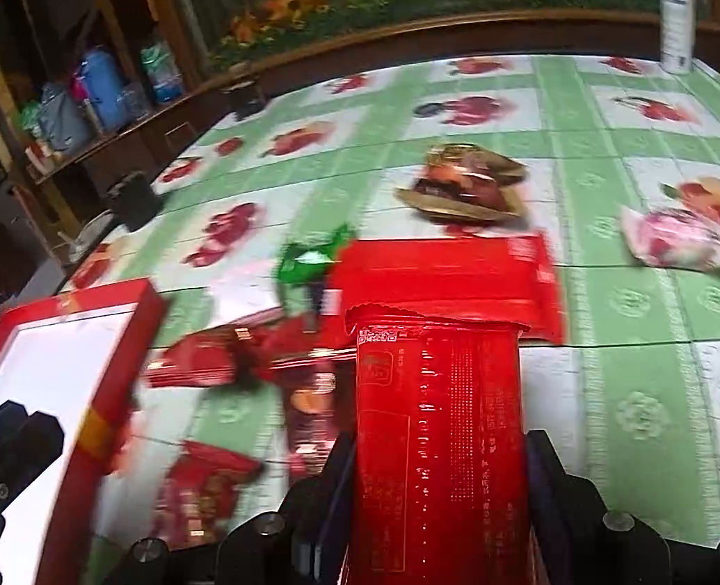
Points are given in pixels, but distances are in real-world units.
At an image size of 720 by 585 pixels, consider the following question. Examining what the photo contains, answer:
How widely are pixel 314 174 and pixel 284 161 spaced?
0.239 feet

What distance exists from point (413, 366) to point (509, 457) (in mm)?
38

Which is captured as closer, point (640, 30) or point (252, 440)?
point (252, 440)

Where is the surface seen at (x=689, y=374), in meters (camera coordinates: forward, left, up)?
(0.152, -0.150, -0.036)

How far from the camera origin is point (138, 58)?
1333 millimetres

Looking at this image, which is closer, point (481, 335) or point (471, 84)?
point (481, 335)

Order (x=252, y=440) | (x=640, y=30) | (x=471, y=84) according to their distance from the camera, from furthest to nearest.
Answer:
(x=640, y=30)
(x=471, y=84)
(x=252, y=440)

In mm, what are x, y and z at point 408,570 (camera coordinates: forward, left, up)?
(86, -9, -66)

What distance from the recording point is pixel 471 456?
10.2 centimetres

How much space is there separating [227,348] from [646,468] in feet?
0.660

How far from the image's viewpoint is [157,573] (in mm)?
61

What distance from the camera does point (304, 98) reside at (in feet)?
2.101

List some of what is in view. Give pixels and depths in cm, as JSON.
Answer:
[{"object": "long red snack packet", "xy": [440, 458], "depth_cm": 10.3}, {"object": "large red packet", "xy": [449, 277], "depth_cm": 20.3}, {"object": "pink packet", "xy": [671, 236], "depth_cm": 18.6}, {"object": "brown-gold packet", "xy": [469, 179], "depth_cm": 25.5}]

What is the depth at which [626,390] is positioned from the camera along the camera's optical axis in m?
0.160

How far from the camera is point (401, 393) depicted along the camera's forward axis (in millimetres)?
118

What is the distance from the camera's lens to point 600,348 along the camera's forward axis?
179mm

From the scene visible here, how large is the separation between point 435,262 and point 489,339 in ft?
0.298

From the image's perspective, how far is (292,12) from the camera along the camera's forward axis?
1184mm
